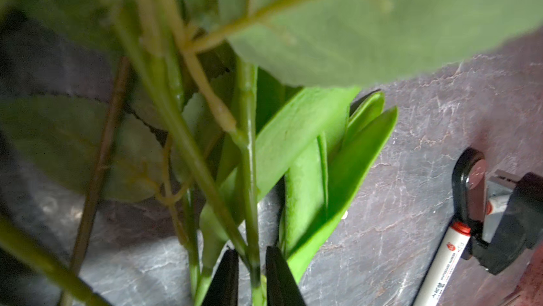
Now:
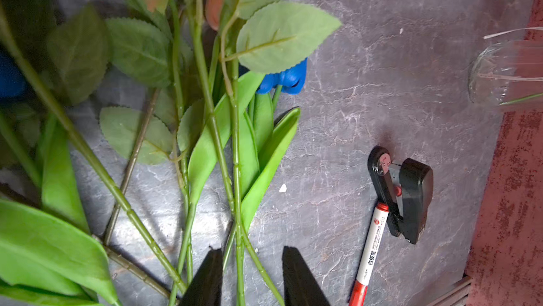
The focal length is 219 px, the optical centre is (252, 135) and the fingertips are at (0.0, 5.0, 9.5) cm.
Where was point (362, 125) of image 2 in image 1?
[458, 119]
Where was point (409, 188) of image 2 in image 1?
[526, 216]
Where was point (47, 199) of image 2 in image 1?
out of view
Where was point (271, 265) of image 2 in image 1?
out of view
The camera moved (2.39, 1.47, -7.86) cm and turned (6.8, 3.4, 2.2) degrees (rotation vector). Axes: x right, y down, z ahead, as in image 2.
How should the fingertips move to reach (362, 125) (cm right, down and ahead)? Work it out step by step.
In image 1: (458, 119)
Lens distortion: small
Corrected for the turn = (458, 119) rotated by (-6.8, -3.4, -2.2) degrees = (434, 138)
Parallax in x = 434 − 362 = 72 px
Pixels from centre = 434 − 252 = 182 px
Depth = (focal length × move right − pixels from centre × move ahead) ÷ parallax = (219 × 2.39 − 182 × (-7.86)) ÷ 72 = (523.41 − (-1430.52)) ÷ 72 = 1953.93 ÷ 72 = 27.1 cm
Right of the camera = (x − centre x) × depth ÷ focal length = (362 − 252) × 27.1 ÷ 219 = 13.6 cm
Down from the camera = (y − centre y) × depth ÷ focal length = (125 − 135) × 27.1 ÷ 219 = -1.2 cm
From the fingertips = (right, down, depth) − fingertips = (13.6, -1.2, 27.1) − (0.0, 5.0, 9.5) = (13.6, -6.2, 17.6) cm
Between the fingers? no
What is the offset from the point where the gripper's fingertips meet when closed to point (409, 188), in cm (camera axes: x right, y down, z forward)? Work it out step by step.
In image 1: (526, 216)
Lens distortion: small
Corrected for the turn = (526, 216) rotated by (-6.8, -3.4, -2.2) degrees = (510, 230)
Parallax in x = 510 − 409 = 101 px
Pixels from centre = 510 − 252 = 258 px
Depth = (focal length × move right − pixels from centre × move ahead) ÷ parallax = (219 × 2.39 − 258 × (-7.86)) ÷ 101 = (523.41 − (-2027.88)) ÷ 101 = 2551.29 ÷ 101 = 25.3 cm
Right of the camera ≈ 18.3 cm
Down from the camera ≈ 5.7 cm
From the fingertips = (right, down, depth) − fingertips = (18.3, 5.7, 25.3) − (0.0, 5.0, 9.5) = (18.3, 0.7, 15.8) cm
Between the fingers? no
